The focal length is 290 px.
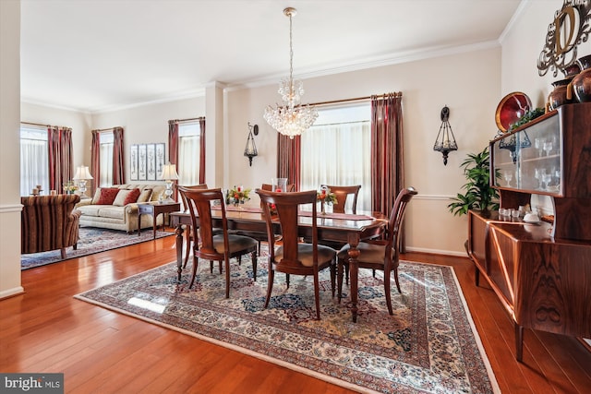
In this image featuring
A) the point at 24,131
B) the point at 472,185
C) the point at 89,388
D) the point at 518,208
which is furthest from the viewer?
the point at 24,131

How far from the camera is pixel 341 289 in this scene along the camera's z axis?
2580mm

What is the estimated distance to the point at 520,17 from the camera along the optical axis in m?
3.16

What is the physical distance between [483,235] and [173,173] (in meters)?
5.31

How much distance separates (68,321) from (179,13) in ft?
10.4

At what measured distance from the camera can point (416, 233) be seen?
430 centimetres

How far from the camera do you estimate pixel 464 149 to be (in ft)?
13.0

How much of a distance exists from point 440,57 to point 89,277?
5.19 metres

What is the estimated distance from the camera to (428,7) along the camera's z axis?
10.2 ft

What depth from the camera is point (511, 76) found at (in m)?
3.47

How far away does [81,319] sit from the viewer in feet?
7.31

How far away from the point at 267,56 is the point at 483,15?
2.74 m

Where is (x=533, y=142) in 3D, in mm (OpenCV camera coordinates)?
(1661, -380, 2039)

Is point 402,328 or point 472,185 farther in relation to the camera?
point 472,185

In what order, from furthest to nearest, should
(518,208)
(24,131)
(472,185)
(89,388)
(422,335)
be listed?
(24,131) > (472,185) > (518,208) > (422,335) > (89,388)

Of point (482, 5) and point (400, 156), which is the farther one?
point (400, 156)

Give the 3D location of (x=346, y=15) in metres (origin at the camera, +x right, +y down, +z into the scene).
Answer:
(0.57, -2.02, 3.25)

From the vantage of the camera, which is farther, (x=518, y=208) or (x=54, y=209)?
(x=54, y=209)

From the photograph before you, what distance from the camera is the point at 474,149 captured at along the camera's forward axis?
155 inches

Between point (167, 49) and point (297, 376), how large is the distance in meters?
4.35

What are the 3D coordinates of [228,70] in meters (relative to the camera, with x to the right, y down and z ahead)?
(-1.12, -2.12, 4.88)

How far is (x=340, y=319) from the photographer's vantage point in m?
2.24

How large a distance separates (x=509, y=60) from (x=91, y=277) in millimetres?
5451
